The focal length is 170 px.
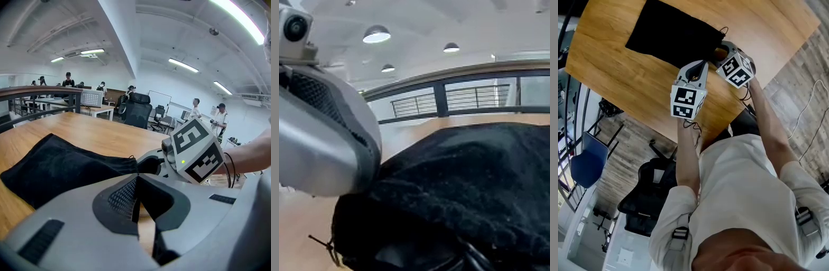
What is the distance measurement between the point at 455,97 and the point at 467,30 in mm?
2347

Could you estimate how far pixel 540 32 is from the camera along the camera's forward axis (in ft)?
13.063

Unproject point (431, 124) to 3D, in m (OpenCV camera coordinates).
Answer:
(0.072, -0.046, 0.754)

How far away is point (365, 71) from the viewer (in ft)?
21.446

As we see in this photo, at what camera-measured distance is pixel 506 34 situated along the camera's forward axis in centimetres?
459.8

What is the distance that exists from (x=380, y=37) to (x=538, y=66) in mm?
3364

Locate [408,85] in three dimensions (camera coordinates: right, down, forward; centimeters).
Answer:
(-4.5, -29.7, 109.1)

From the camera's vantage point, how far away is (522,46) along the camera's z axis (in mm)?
4543

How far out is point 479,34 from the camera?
5039mm

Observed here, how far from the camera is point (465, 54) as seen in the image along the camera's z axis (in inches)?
224.55

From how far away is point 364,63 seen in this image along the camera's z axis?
6.381 m

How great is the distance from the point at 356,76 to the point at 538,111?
6.548 meters

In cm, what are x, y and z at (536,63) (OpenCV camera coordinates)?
(51.3, -37.0, 63.1)

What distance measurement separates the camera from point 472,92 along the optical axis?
5.912 meters

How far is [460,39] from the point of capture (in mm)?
5465

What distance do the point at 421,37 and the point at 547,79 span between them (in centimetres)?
455.8

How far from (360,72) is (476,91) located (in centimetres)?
409.0
